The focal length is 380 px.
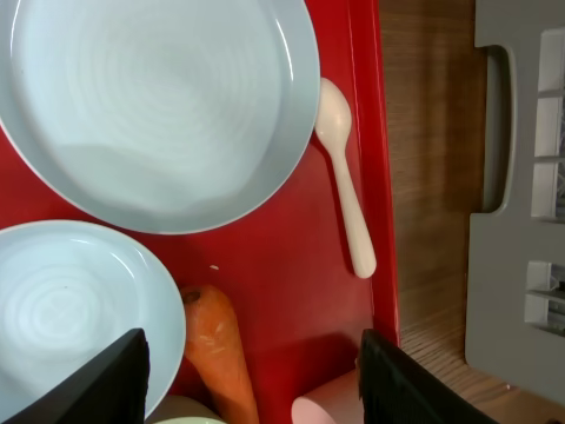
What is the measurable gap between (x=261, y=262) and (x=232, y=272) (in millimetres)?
23

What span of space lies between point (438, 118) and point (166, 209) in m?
0.25

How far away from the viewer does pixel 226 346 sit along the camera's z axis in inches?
8.62

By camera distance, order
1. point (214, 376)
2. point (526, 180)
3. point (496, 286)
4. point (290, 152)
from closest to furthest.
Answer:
1. point (214, 376)
2. point (290, 152)
3. point (526, 180)
4. point (496, 286)

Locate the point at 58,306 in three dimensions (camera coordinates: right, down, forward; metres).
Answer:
(-0.125, 0.053, 0.204)

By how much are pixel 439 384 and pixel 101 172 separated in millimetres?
196

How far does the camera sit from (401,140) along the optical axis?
324mm

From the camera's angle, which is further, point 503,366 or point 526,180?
point 503,366

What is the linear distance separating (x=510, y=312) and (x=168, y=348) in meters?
0.31

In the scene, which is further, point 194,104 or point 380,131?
point 380,131

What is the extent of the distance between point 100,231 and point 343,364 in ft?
0.75

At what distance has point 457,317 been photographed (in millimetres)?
390

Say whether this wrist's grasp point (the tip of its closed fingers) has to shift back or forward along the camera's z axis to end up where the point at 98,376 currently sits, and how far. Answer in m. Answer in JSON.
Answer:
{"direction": "back", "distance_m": 0.029}

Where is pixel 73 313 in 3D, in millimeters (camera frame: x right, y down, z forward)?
(-119, 58, 208)

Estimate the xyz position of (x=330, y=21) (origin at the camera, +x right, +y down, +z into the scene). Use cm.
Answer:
(3.3, -13.5, 27.2)

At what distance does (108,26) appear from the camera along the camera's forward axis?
0.20m

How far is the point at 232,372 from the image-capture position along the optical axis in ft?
0.75

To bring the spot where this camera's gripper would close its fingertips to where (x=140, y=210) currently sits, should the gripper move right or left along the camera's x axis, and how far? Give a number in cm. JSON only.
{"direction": "left", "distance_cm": 7.5}

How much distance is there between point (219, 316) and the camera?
21.5 centimetres

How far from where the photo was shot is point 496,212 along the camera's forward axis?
35.8 cm

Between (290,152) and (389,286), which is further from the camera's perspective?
(389,286)

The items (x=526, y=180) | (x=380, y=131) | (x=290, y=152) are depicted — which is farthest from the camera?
(x=526, y=180)

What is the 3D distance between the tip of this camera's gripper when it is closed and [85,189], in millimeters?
153

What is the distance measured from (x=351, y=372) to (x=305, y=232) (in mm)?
116

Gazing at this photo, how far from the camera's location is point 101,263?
0.691 feet

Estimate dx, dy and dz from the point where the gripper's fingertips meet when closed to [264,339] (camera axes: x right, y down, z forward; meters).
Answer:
(-0.006, 0.059, 0.181)

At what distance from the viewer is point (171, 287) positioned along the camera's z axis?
19.1cm
